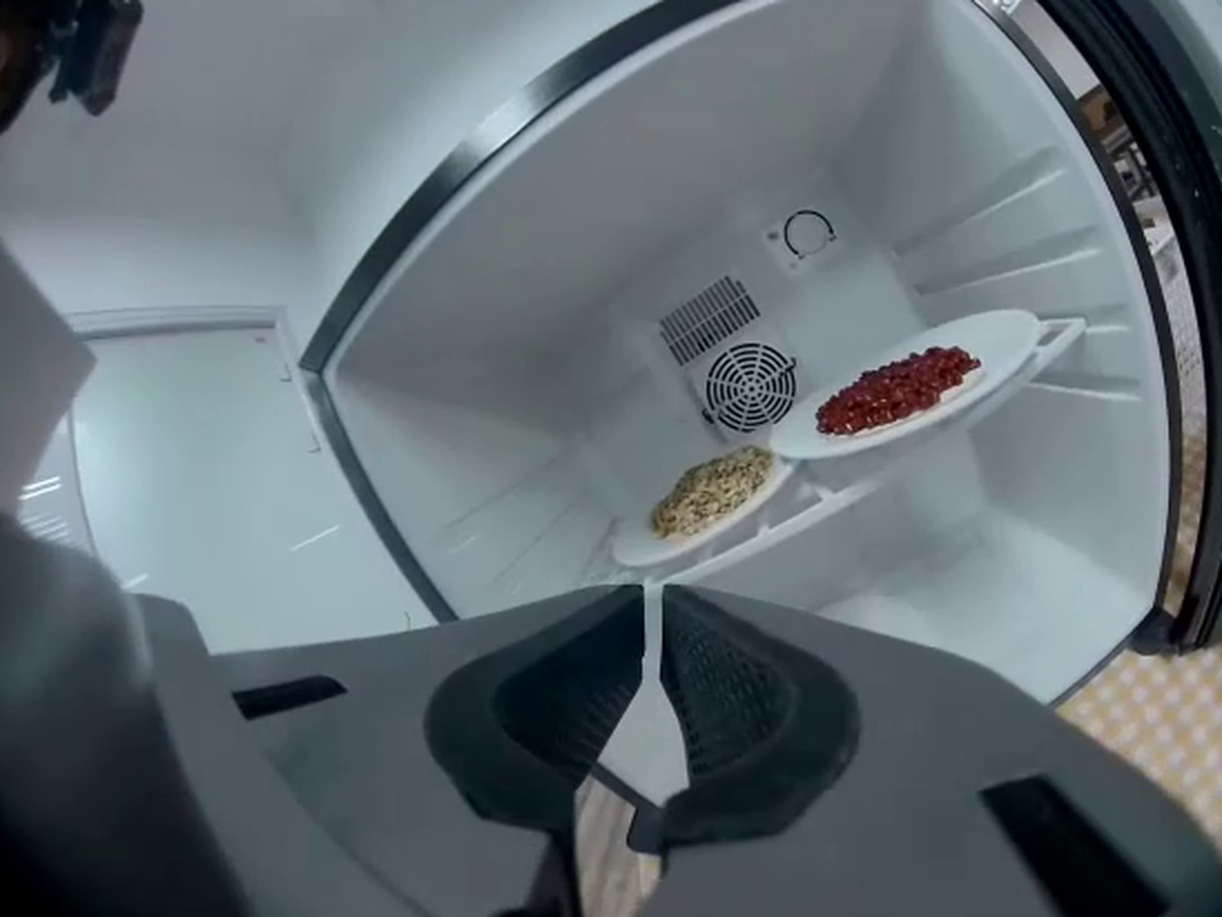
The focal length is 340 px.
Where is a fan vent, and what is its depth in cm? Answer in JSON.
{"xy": [752, 389], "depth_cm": 29.7}
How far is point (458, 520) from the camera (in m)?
0.178
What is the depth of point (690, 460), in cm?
32.9
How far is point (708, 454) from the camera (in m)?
0.324
